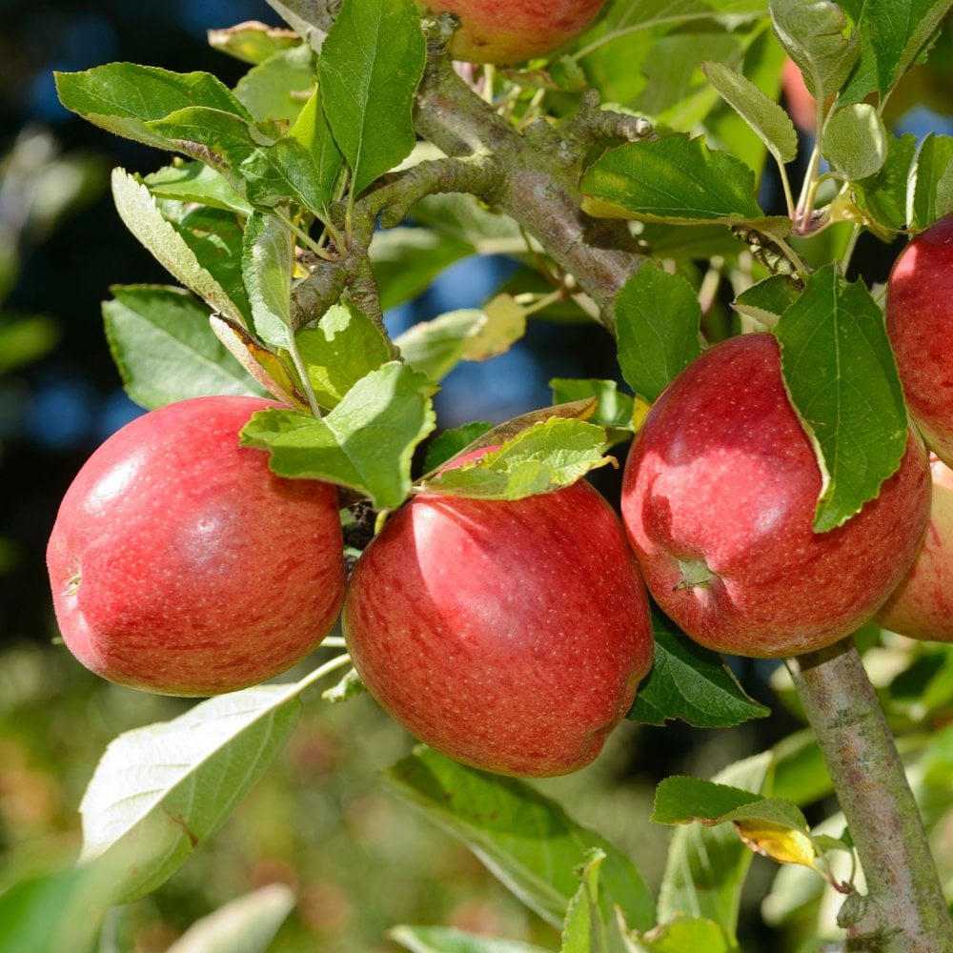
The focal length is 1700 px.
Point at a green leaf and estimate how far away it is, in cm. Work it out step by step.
Pixel: (519, 837)
Opposite edges: (397, 762), (653, 919)
Size in the image = sqrt((653 - 397)**2 + (919 - 762)**2) = 300 px
True size ~ 8.6 cm
Depth = focal length * true size / size in the image = 1700 * 8.6 / 300 = 48.7 cm
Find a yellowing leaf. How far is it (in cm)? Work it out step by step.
Pixel: (778, 841)
Opposite edges: (734, 823), (816, 857)
Size in the image = sqrt((816 - 734)**2 + (857 - 823)**2) = 89 px
True size ~ 2.1 cm
Depth = focal length * true size / size in the image = 1700 * 2.1 / 89 = 40.1 cm
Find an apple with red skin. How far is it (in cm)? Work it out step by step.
Pixel: (759, 513)
Opposite edges: (664, 393), (850, 630)
Size in the image = sqrt((850 - 664)**2 + (630 - 393)**2) = 301 px
True size ~ 6.5 cm
Depth = focal length * true size / size in the image = 1700 * 6.5 / 301 = 36.7 cm
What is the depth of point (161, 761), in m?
0.443
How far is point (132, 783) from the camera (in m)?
0.436
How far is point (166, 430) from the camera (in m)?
0.375
